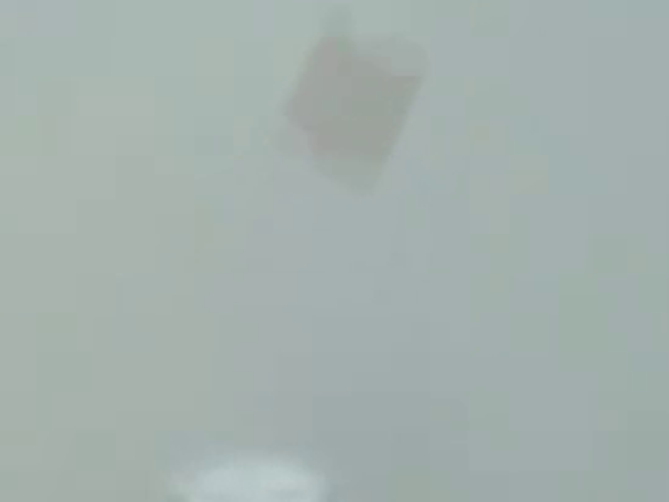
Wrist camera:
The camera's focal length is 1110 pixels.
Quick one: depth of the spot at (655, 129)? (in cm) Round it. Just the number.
59

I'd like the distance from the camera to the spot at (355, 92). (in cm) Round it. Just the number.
55

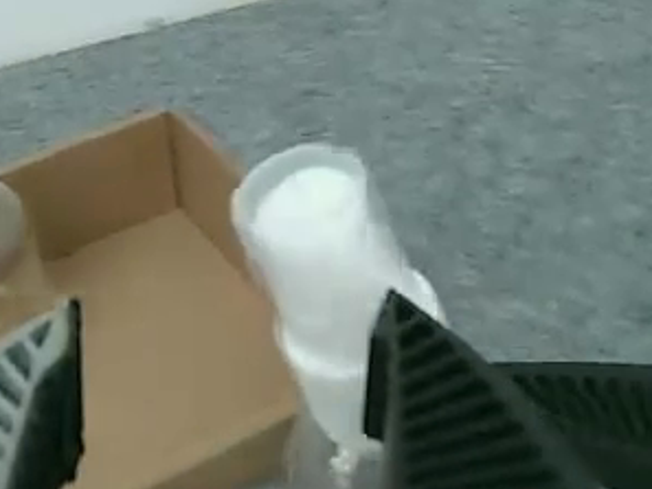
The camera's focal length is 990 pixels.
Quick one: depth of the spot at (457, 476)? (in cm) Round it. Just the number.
10

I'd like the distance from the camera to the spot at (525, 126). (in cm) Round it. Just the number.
55

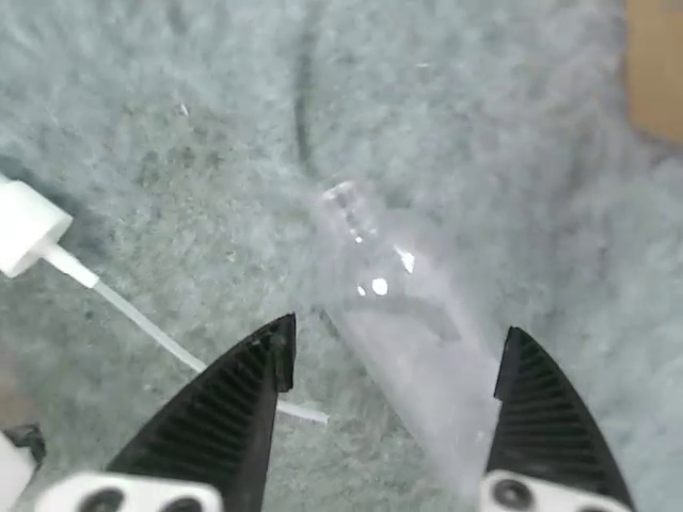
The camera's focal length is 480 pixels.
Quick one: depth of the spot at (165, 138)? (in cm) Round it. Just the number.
14

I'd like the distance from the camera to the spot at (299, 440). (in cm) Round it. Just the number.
19

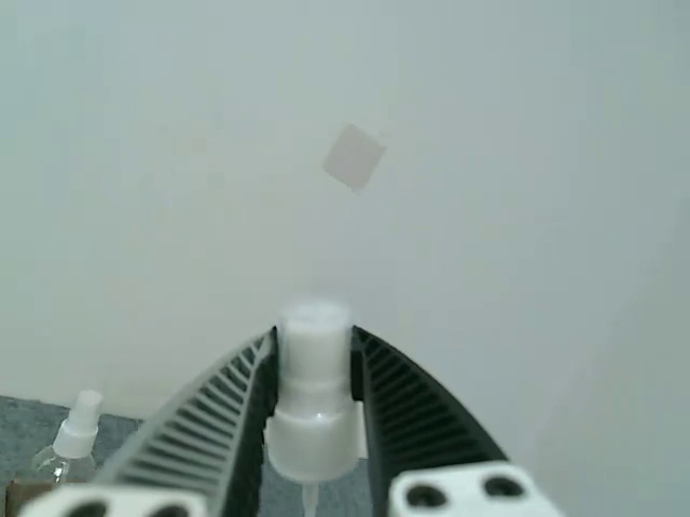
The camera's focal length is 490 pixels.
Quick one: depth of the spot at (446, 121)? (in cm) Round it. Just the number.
55

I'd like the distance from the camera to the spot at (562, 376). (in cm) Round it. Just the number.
72

